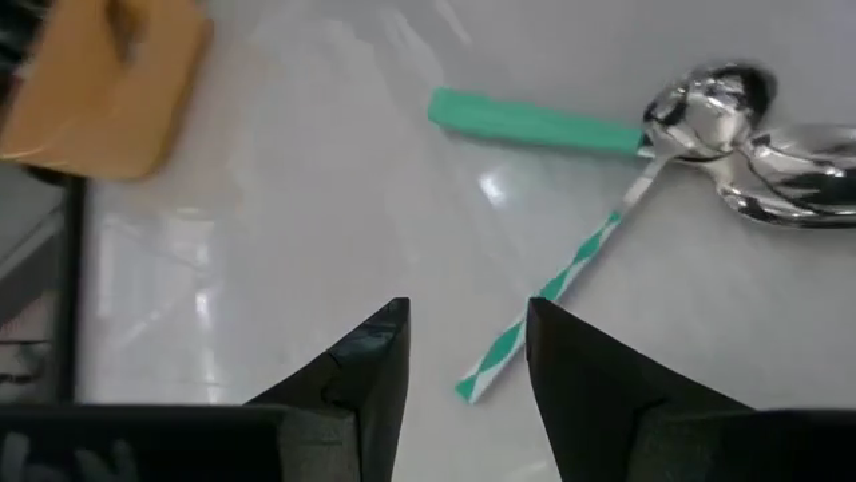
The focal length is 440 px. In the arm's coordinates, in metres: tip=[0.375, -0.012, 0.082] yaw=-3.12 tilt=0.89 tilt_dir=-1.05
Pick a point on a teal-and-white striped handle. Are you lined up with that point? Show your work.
Teal-and-white striped handle: pixel (506, 346)
Where the gripper would land if it went straight down: (559, 360)
Offset right in the picture ≈ -0.021 m
Offset up in the picture ≈ 0.007 m
Picture right, in the arm's axes = (cos(yaw), sin(yaw)) = (cos(-3.12), sin(-3.12)) = (-1.000, -0.022)
Picture up, in the arm's axes = (-sin(yaw), cos(yaw)) = (0.022, -1.000)
Move = offset right × picture right + offset up × picture up = -0.021 × (-1.000, -0.022) + 0.007 × (0.022, -1.000) = (0.021, -0.007) m
Goal = tip + move = (0.375, -0.012) + (0.021, -0.007) = (0.396, -0.019) m
Distance to move = √(0.021² + (-0.007)²) = 0.022 m
Lined up (within 0.02 m)? 0.022 ≥ 0.02, so no
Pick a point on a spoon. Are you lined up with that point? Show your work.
Spoon: pixel (785, 178)
Where the gripper would land if it went straight down: (559, 360)
Offset right in the picture ≈ 0.085 m
Offset up in the picture ≈ 0.051 m
Picture right, in the arm's axes = (cos(yaw), sin(yaw)) = (cos(-3.12), sin(-3.12)) = (-1.000, -0.022)
Picture up, in the arm's axes = (-sin(yaw), cos(yaw)) = (0.022, -1.000)
Move = offset right × picture right + offset up × picture up = 0.085 × (-1.000, -0.022) + 0.051 × (0.022, -1.000) = (-0.084, -0.053) m
Goal = tip + move = (0.375, -0.012) + (-0.084, -0.053) = (0.291, -0.065) m
Distance to move = √((-0.084)² + (-0.053)²) = 0.099 m
Lined up (within 0.02 m)? 0.099 ≥ 0.02, so no
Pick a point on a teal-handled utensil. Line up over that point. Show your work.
Teal-handled utensil: pixel (479, 115)
Where the gripper would land if it went straight down: (559, 360)
Offset right in the picture ≈ -0.020 m
Offset up in the picture ≈ 0.116 m
Picture right, in the arm's axes = (cos(yaw), sin(yaw)) = (cos(-3.12), sin(-3.12)) = (-1.000, -0.022)
Picture up, in the arm's axes = (-sin(yaw), cos(yaw)) = (0.022, -1.000)
Move = offset right × picture right + offset up × picture up = -0.020 × (-1.000, -0.022) + 0.116 × (0.022, -1.000) = (0.023, -0.116) m
Goal = tip + move = (0.375, -0.012) + (0.023, -0.116) = (0.398, -0.128) m
Distance to move = √(0.023² + (-0.116)²) = 0.118 m
Lined up to begin with (within 0.02 m)? 0.118 ≥ 0.02, so no
